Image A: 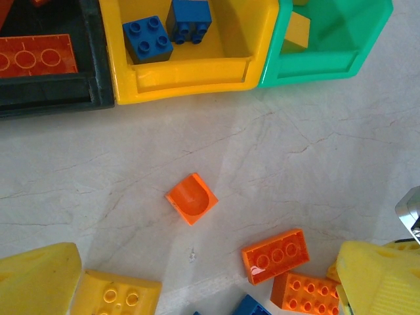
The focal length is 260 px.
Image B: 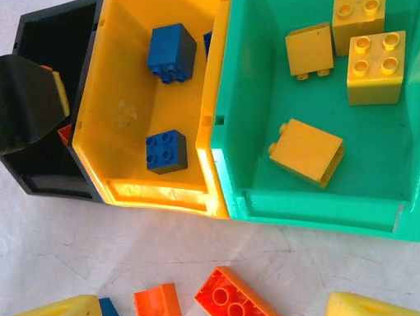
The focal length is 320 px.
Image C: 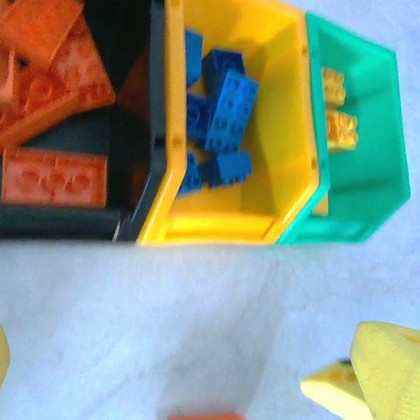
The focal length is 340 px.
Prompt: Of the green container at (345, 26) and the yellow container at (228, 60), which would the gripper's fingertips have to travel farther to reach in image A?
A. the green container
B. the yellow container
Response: A. the green container

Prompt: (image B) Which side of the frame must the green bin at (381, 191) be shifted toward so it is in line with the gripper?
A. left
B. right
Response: A. left

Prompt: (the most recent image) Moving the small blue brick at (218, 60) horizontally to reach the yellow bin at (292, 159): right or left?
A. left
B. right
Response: B. right

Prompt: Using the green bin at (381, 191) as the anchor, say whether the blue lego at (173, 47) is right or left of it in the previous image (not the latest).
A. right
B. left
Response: B. left

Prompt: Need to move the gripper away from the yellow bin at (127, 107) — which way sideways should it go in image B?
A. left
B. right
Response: B. right

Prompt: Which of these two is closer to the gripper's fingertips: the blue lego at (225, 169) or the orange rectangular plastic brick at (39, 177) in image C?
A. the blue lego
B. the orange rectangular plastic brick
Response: B. the orange rectangular plastic brick

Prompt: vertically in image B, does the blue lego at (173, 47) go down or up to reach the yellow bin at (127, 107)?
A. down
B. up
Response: A. down

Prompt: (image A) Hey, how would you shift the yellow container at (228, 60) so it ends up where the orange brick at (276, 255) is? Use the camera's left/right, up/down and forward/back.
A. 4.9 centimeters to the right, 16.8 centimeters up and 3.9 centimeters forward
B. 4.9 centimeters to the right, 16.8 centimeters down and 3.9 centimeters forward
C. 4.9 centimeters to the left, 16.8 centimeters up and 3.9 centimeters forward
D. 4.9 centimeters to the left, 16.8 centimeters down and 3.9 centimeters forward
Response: B. 4.9 centimeters to the right, 16.8 centimeters down and 3.9 centimeters forward

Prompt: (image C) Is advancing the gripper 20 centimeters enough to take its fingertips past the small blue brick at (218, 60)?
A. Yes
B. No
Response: B. No

